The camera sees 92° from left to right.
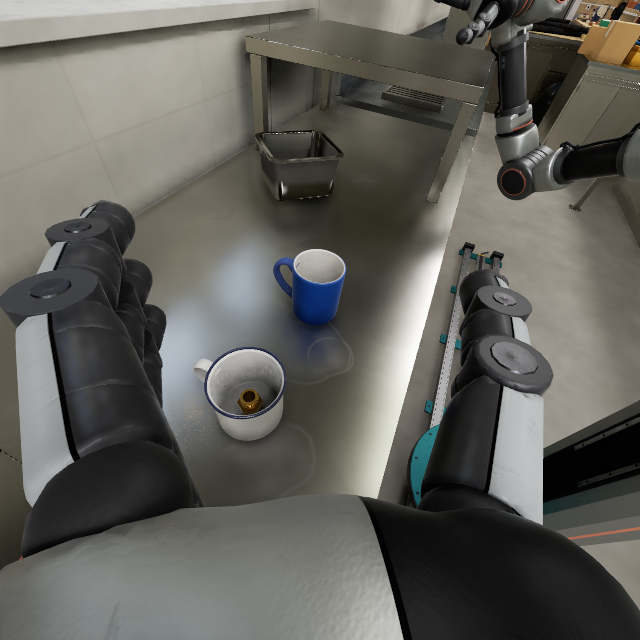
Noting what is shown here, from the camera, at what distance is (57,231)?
0.290ft

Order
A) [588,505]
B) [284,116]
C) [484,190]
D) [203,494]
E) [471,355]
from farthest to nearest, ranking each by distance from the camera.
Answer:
[484,190] > [284,116] > [588,505] > [203,494] > [471,355]

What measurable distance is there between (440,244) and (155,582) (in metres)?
0.74

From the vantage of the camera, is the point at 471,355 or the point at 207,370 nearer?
the point at 471,355

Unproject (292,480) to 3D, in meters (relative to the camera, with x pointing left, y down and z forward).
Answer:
(0.031, 0.183, 0.353)

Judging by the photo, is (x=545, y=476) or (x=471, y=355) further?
(x=545, y=476)

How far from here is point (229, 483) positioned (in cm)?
34.5

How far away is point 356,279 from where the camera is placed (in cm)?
58.5

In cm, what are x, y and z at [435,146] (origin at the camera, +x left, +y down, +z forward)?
(-39.9, -59.9, 106.7)

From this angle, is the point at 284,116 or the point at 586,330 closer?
the point at 284,116

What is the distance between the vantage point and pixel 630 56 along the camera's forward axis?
2835 millimetres

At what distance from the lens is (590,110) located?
3.02m

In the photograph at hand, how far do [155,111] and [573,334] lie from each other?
87.69 inches

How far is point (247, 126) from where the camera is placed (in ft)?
2.89

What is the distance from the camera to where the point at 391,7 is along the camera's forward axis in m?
1.61

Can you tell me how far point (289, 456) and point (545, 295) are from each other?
2254 mm

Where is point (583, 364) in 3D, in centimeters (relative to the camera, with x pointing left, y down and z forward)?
(-142.5, 24.1, 167.2)

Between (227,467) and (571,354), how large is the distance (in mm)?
2019

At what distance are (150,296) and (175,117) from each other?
413 millimetres

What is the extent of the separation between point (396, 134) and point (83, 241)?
4.110 ft

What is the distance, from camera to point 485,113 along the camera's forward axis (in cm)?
459.0

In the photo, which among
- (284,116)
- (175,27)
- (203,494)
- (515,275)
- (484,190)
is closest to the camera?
(203,494)

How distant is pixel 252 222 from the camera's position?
26.44 inches
